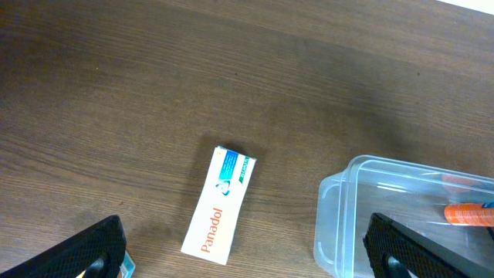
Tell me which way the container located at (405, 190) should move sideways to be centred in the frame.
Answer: left
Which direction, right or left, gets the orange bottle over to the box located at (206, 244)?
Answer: left
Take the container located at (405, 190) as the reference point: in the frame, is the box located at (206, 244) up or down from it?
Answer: down
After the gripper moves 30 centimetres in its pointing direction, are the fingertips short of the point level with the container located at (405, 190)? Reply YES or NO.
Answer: NO.
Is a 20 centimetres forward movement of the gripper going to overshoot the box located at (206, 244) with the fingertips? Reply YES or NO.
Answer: YES.
